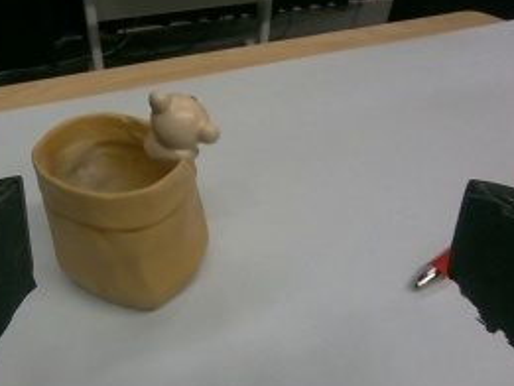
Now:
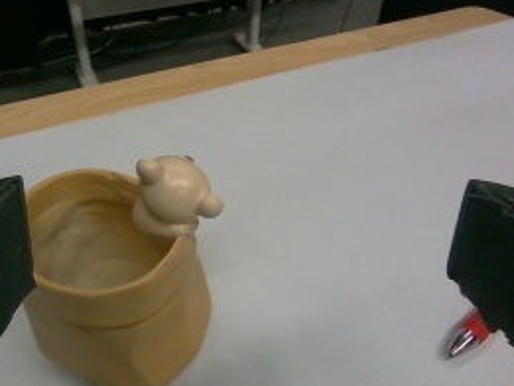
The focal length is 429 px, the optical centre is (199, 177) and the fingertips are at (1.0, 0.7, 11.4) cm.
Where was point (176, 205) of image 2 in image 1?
[180, 132]
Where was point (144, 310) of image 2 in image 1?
[151, 215]
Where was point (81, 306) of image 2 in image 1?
[98, 207]
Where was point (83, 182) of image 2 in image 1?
[102, 124]
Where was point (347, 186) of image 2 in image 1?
[340, 154]
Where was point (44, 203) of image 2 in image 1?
[67, 139]
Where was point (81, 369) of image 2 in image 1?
[94, 277]
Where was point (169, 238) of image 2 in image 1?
[173, 162]
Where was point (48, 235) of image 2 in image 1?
[69, 168]
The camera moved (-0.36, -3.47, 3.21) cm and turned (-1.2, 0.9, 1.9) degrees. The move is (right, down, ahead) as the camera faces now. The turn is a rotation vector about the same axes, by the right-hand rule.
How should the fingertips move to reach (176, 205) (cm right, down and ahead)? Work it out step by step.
Match in image 1: (180, 132)
Lens distortion: small
Corrected for the turn = (180, 132) rotated by (1.2, -0.9, -1.9) degrees = (172, 124)
Parallax in y = 124 - 205 = -81 px
Pixels from centre = 124 - 177 = -53 px
Depth = (focal length · move down - pixels from centre · move ahead) / parallax = (429 · (-3.47) - (-53) · 3.21) / (-81) = (-1488.63 - (-170.13)) / (-81) = -1318.5 / (-81) = 16.3 cm
Right of the camera = (x - centre x) · depth / focal length = (176 - 199) · 16.3 / 429 = -0.9 cm
Down from the camera = (y - centre y) · depth / focal length = (205 - 177) · 16.3 / 429 = 1.1 cm
Offset = (right, down, depth) - fingertips = (-0.9, 1.1, 16.3) - (1.0, 0.7, 11.4) = (-1.9, 0.4, 4.9) cm
Is that point where the fingertips would close? no
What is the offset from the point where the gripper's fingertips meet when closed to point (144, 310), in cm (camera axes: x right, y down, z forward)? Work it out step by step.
Match in image 1: (151, 215)
Lens distortion: small
Corrected for the turn = (151, 215) rotated by (1.2, -0.9, -1.9) degrees = (145, 208)
Parallax in y = 208 - 310 = -102 px
Pixels from centre = 208 - 177 = 31 px
Depth = (focal length · move down - pixels from centre · move ahead) / parallax = (429 · (-3.47) - 31 · 3.21) / (-102) = (-1488.63 - 99.51) / (-102) = -1588.14 / (-102) = 15.6 cm
Right of the camera = (x - centre x) · depth / focal length = (144 - 199) · 15.6 / 429 = -2.0 cm
Down from the camera = (y - centre y) · depth / focal length = (310 - 177) · 15.6 / 429 = 4.8 cm
Offset = (right, down, depth) - fingertips = (-2.0, 4.8, 15.6) - (1.0, 0.7, 11.4) = (-3.0, 4.1, 4.2) cm
Is that point where the fingertips would close? no
